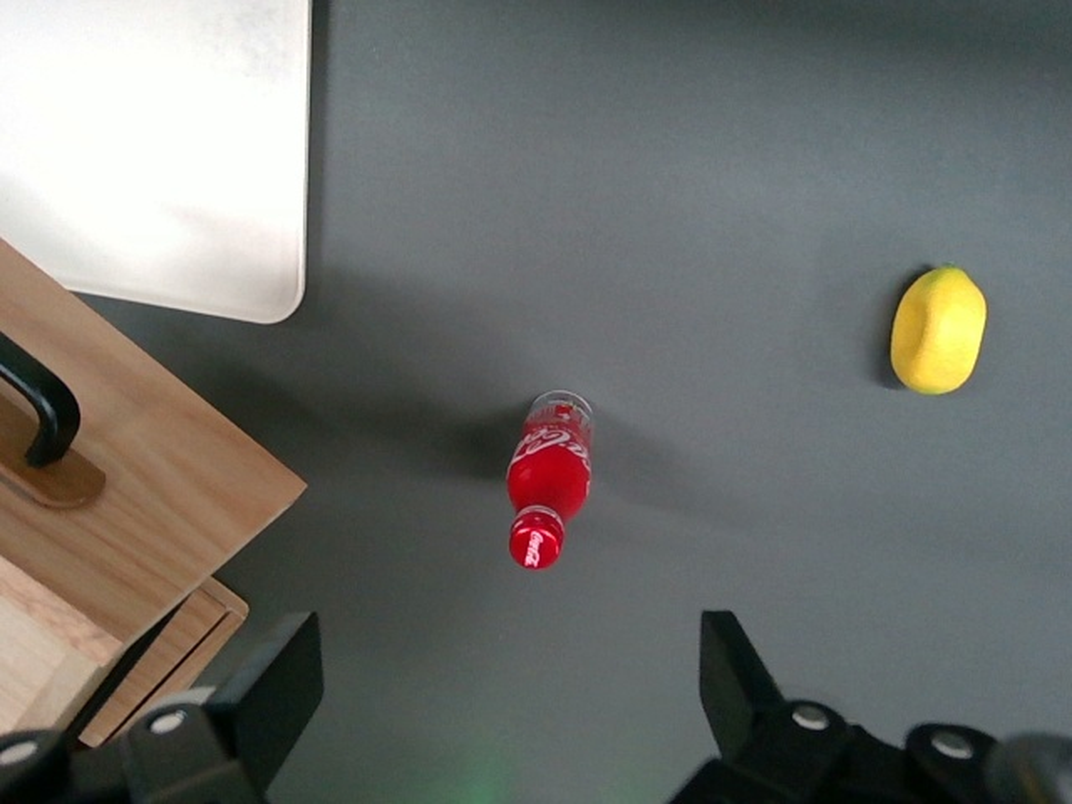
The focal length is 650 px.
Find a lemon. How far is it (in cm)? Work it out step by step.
Position in the image: (940, 322)
Endpoints: (924, 392), (951, 265)
Size in the image = √((951 − 924)² + (392 − 265)²) = 130 px
Physical size ≈ 8.5 cm
Distance from the camera = focal length × physical size ÷ size in the image = 650 × 8.5 ÷ 130 = 42.5 cm
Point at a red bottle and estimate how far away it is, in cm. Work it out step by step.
Position in the image: (548, 476)
Endpoints: (508, 478), (588, 481)
Size in the image = √((588 − 508)² + (481 − 478)²) = 80 px
Physical size ≈ 4.9 cm
Distance from the camera = focal length × physical size ÷ size in the image = 650 × 4.9 ÷ 80 = 39.8 cm
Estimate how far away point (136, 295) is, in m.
0.509
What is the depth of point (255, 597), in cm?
60.1
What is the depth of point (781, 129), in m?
0.428
